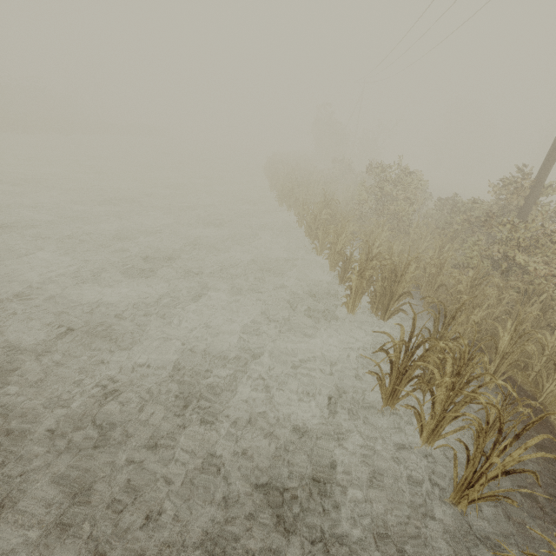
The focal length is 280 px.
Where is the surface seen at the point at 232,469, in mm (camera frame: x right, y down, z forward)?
(-596, 2503, 3633)

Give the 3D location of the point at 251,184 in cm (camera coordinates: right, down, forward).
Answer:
(-219, -773, 2302)

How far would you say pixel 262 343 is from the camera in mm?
5895

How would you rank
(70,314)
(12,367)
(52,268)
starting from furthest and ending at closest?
(52,268) → (70,314) → (12,367)

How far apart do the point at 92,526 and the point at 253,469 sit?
5.89 feet

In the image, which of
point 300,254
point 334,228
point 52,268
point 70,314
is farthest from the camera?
point 300,254

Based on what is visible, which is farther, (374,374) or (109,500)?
(374,374)

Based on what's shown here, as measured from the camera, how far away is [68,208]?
11.5 metres

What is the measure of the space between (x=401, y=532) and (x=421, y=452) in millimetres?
1215

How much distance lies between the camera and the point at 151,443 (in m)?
3.77

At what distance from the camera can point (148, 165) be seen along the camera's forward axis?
80.6 feet

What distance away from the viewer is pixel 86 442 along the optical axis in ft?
12.0

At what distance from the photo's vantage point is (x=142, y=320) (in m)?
5.98

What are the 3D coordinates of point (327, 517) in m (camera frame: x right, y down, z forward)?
(0.59, 2.86, 3.33)

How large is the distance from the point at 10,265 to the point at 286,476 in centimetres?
827

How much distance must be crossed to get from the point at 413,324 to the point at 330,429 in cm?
207

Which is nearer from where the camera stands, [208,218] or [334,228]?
[334,228]

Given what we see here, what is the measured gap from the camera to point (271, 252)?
413 inches

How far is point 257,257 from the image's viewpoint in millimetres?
9867

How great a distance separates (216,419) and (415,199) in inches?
488
